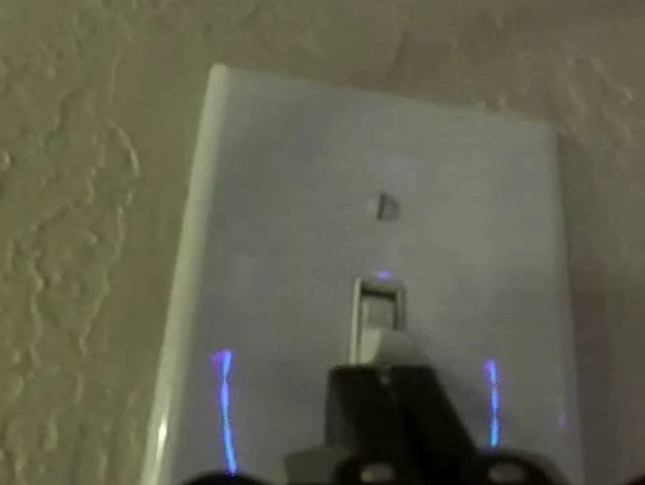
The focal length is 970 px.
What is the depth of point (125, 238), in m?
0.196
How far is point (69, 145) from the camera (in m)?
0.205
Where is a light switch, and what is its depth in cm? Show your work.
Location: (381, 245)
Endpoints: (172, 284), (568, 270)
Span in pixels = sqrt((568 - 172)**2 + (284 - 270)**2) = 396 px
Physical span ~ 8.2 cm
Depth = focal length * physical span / span in pixels = 970 * 8.2 / 396 = 20.1 cm
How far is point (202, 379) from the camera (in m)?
0.180
